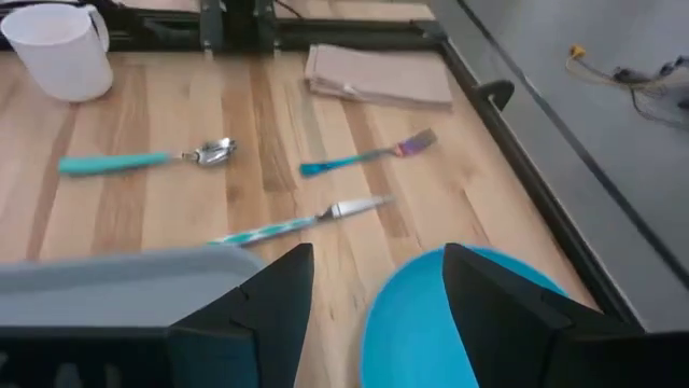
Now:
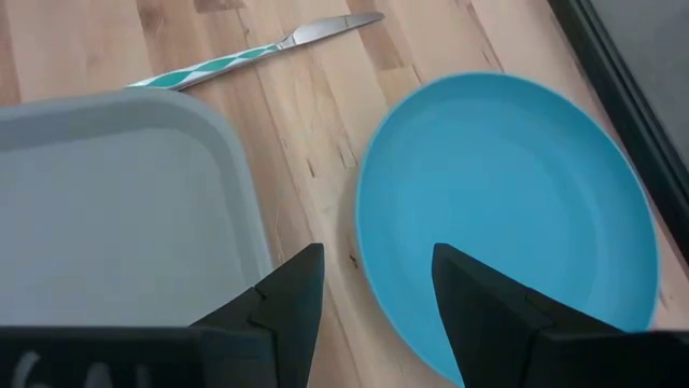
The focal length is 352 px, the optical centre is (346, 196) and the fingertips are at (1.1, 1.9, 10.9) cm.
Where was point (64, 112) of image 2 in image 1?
[166, 257]
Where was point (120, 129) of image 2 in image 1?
[197, 271]
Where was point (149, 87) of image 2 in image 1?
[223, 244]
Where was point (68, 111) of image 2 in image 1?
[169, 256]
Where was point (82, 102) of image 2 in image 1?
[179, 251]
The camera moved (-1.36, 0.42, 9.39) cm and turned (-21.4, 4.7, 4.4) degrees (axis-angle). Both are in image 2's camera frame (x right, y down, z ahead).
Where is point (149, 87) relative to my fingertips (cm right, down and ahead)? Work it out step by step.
Same point in image 1: (223, 244)
Lens distortion: small, but there's too little parallax to triangulate reliably
Depth ≈ 24.6 cm
Right of the camera ≈ -13.9 cm
Down from the camera ≈ -7.7 cm
From the fingertips = (right, down, depth) − fingertips = (-13.9, -7.7, 24.6) − (1.1, 1.9, 10.9) = (-15.0, -9.6, 13.7) cm
If I closed now, would that point be between the fingertips? no
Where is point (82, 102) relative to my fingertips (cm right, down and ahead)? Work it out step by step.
Same point in image 1: (179, 251)
Lens distortion: small
Corrected for the turn = (179, 251) rotated by (21.4, -4.7, -4.4) degrees = (141, 132)
Shift in x = 141 − 82 = 59 px
Pixels from centre = 141 − 346 = -205 px
Depth = (focal length × move right − pixels from centre × move ahead) / shift = (352 × (-1.36) − (-205) × 9.39) / 59 = (-478.72 − (-1924.95)) / 59 = 1446.23 / 59 = 24.5 cm
Right of the camera ≈ -18.6 cm
Down from the camera ≈ -6.6 cm
From the fingertips = (right, down, depth) − fingertips = (-18.6, -6.6, 24.5) − (1.1, 1.9, 10.9) = (-19.7, -8.5, 13.6) cm
If I closed now, would that point be between the fingertips? no
